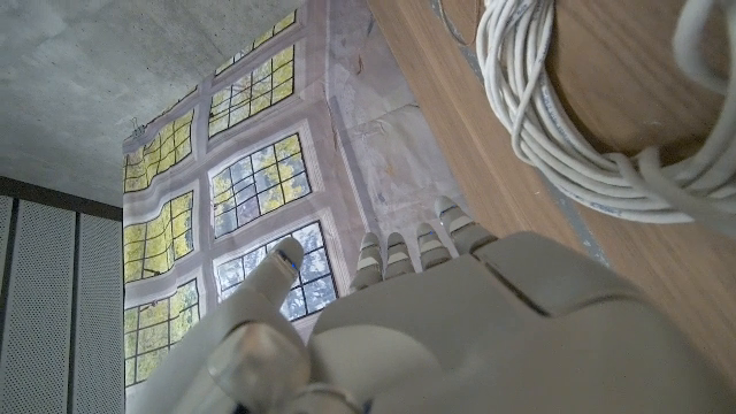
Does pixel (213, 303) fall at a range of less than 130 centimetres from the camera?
Yes.
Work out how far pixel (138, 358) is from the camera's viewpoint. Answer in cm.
67.1 centimetres.
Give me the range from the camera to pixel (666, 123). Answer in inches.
5.2 inches.
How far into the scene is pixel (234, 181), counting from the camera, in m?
0.719 metres.
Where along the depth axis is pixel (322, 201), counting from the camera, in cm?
62.5 centimetres.
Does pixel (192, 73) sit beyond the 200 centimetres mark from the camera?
No.
